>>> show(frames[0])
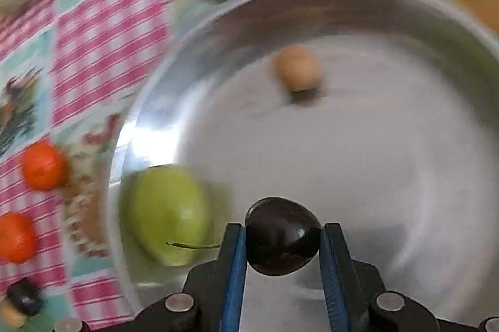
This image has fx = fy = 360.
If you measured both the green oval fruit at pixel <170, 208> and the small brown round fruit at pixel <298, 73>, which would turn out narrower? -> the small brown round fruit
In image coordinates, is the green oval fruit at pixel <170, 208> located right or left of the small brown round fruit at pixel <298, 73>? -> left
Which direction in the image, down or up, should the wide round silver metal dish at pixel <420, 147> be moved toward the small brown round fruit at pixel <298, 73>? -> up
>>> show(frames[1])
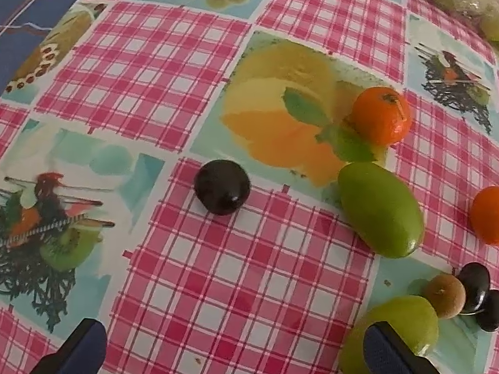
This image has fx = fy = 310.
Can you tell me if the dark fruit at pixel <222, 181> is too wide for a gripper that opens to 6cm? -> nope
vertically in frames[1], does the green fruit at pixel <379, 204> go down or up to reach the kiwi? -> down
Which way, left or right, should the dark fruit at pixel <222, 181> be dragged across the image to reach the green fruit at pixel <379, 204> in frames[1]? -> right
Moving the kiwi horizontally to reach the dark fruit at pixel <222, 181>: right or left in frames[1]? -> left
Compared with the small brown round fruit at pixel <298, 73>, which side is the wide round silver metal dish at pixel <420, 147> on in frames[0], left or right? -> right
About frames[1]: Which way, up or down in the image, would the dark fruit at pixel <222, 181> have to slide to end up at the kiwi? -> down
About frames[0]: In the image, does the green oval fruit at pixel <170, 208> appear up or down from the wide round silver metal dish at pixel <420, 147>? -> down
